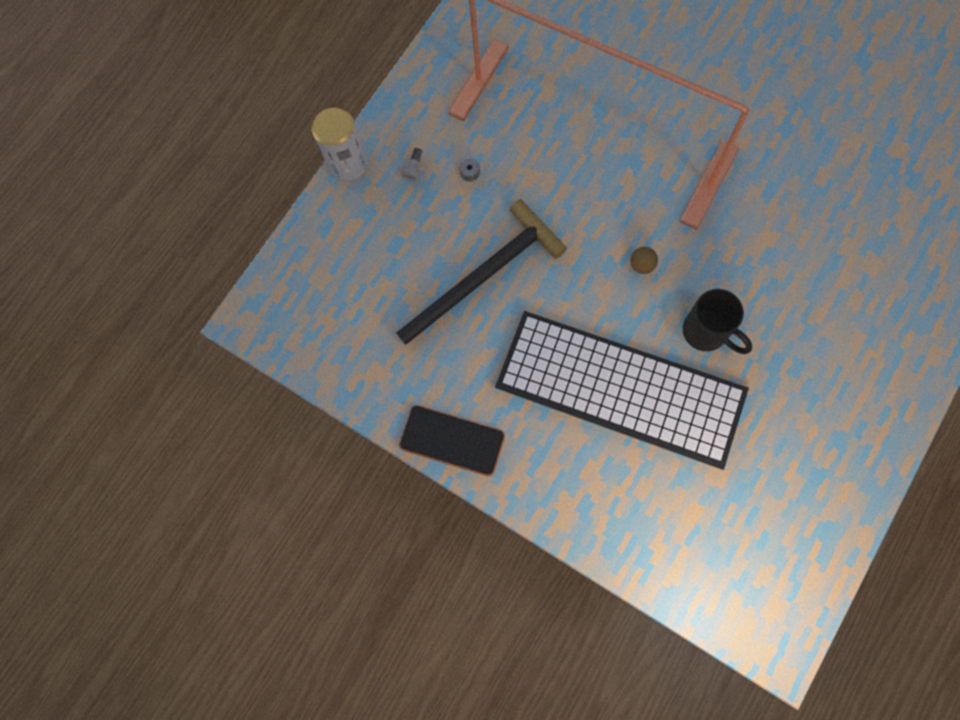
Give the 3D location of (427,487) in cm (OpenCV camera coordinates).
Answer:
(-13.2, 32.0, 200.1)

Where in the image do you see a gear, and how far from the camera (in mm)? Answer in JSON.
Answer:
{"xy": [469, 170], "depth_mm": 1301}

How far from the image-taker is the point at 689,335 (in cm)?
120.3

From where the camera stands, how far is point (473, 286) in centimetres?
124.8

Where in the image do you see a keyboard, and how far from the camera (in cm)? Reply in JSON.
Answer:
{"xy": [623, 389], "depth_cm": 119.8}

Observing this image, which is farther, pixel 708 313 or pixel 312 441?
pixel 312 441

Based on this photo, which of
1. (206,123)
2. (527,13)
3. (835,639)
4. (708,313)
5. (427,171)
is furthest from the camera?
(206,123)

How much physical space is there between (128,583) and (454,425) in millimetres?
1223

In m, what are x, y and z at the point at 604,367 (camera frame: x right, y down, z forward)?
(0.189, 0.011, 1.211)

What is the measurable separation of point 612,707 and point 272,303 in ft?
4.068

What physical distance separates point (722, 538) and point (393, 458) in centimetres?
104.2

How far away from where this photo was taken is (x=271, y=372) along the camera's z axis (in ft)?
4.101

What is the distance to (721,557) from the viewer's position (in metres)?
1.145

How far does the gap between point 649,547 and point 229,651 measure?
4.020ft

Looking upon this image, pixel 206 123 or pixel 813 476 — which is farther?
pixel 206 123

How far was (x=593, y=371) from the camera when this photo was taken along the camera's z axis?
120.7 centimetres

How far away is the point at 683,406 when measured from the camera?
3.903 feet

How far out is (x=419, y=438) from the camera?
1203 millimetres

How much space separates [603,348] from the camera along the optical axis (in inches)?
47.85
